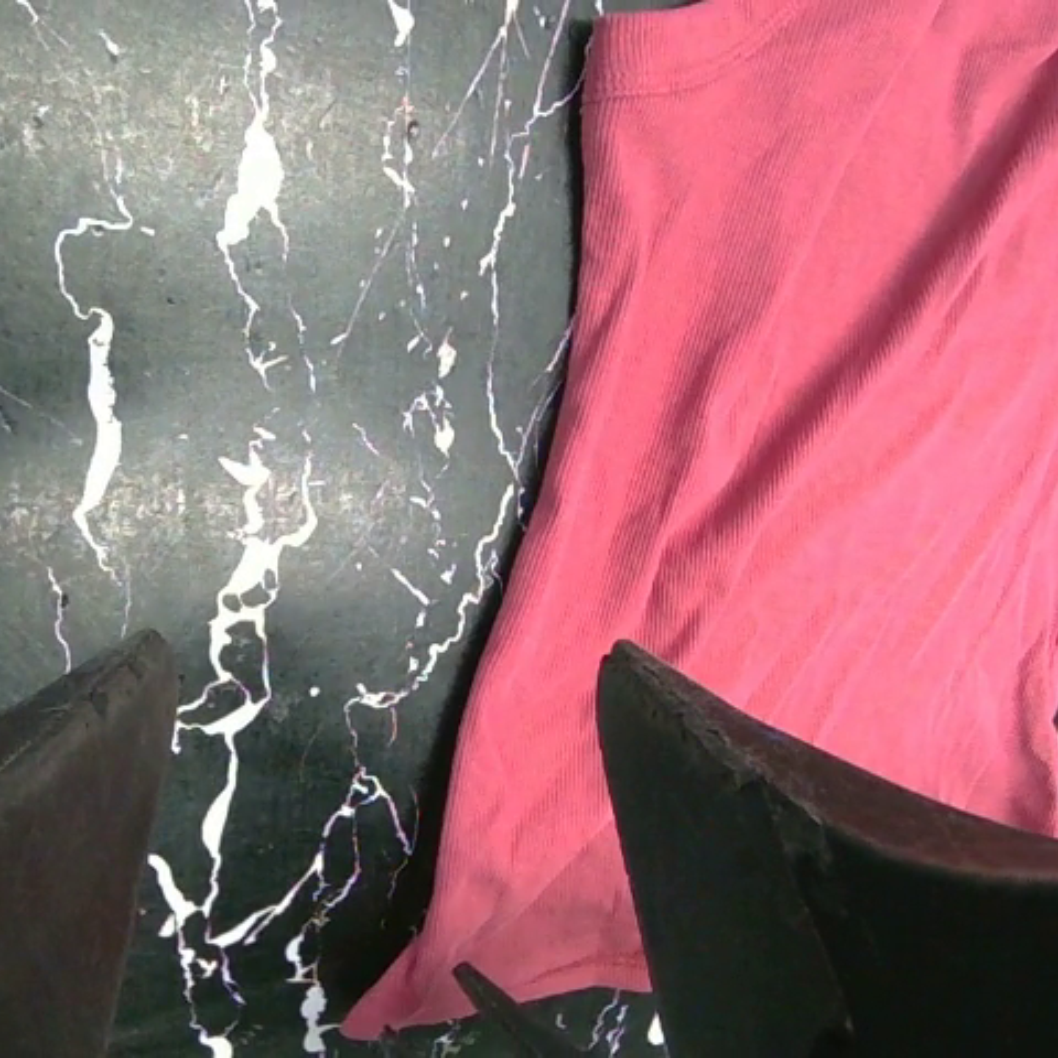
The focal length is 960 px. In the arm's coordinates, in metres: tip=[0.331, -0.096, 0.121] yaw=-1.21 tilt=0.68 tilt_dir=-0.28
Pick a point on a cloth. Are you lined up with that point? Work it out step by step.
Cloth: at (931, 197)
Spot straight below the gripper: (198, 476)
Offset right in the picture ≈ 0.249 m
Offset up in the picture ≈ 0.067 m
Picture right, in the arm's axes = (cos(yaw), sin(yaw)) = (cos(-1.21), sin(-1.21)) = (0.353, -0.936)
Picture up, in the arm's axes = (-sin(yaw), cos(yaw)) = (0.936, 0.353)
Move = offset right * picture right + offset up * picture up = 0.249 * (0.353, -0.936) + 0.067 * (0.936, 0.353) = (0.151, -0.209) m
New position = tip + move = (0.331, -0.096) + (0.151, -0.209) = (0.482, -0.305) m
Distance to move = sqrt(0.151^2 + (-0.209)^2) = 0.258 m
Lined up (within 0.02 m)? 0.258 >= 0.02, so no
